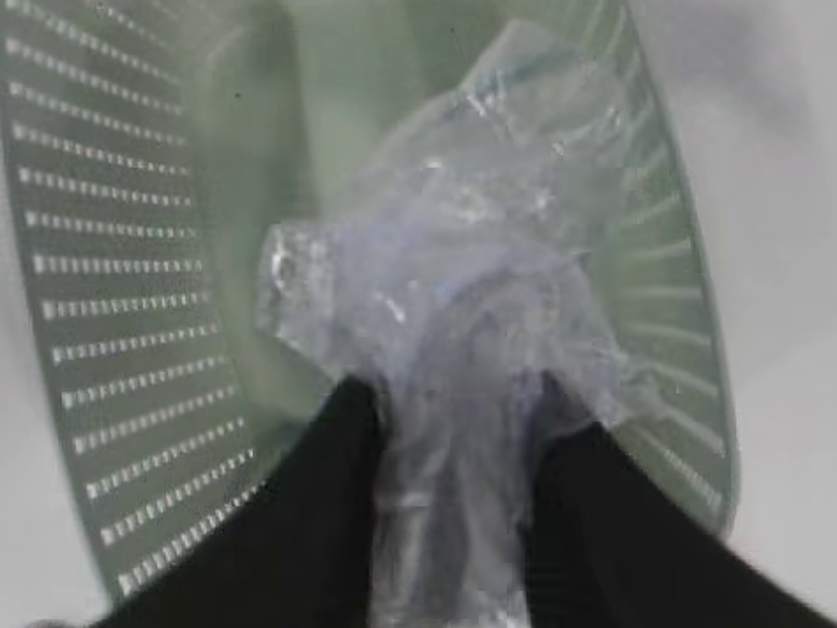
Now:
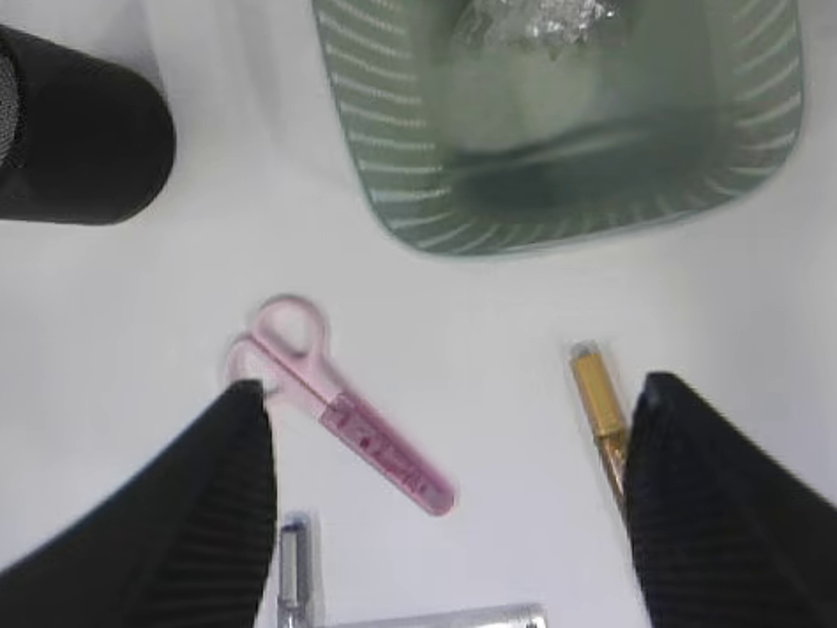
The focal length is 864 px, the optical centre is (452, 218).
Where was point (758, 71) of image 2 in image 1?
[660, 347]
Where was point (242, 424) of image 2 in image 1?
on the gripper
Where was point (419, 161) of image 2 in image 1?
[215, 457]
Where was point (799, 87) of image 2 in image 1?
[726, 434]
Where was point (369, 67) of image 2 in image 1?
[137, 344]
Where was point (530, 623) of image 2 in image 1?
out of view
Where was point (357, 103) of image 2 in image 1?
[108, 420]
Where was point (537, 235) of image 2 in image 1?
hidden
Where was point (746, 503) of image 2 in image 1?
on the gripper
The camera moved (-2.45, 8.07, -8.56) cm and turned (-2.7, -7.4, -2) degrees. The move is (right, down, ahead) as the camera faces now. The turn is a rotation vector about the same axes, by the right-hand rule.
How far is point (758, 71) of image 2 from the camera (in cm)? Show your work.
In image 1: (660, 347)
Lens distortion: small
With the camera's turn undone = (660, 347) rotated by (2.7, 7.4, 2) degrees = (777, 319)
Parallax in y = 319 - 71 = 248 px
Pixels from centre = 319 - 218 = 101 px
Depth = (focal length · move down - pixels from centre · move ahead) / parallax = (864 · 8.07 - 101 · (-8.56)) / 248 = (6972.48 - (-864.56)) / 248 = 7837.04 / 248 = 31.6 cm
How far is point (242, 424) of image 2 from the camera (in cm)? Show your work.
In image 1: it moves with the camera, so can't triangulate
Depth ≈ 10.1 cm
